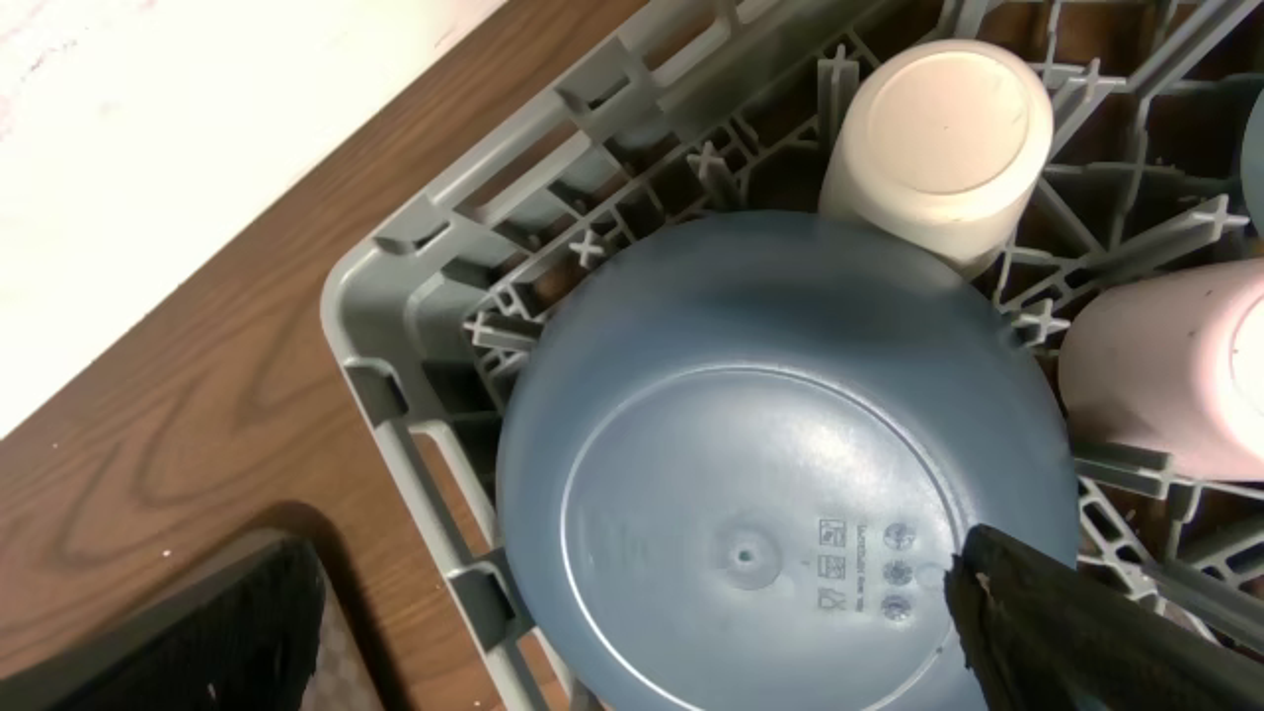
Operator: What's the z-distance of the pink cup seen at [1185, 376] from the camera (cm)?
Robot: ~17 cm
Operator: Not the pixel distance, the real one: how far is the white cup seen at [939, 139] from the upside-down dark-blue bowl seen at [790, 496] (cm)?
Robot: ~11 cm
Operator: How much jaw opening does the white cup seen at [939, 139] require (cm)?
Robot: ~6 cm
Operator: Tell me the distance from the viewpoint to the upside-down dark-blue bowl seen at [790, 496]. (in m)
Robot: ~0.18 m
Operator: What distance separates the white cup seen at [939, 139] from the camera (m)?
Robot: ~0.18 m
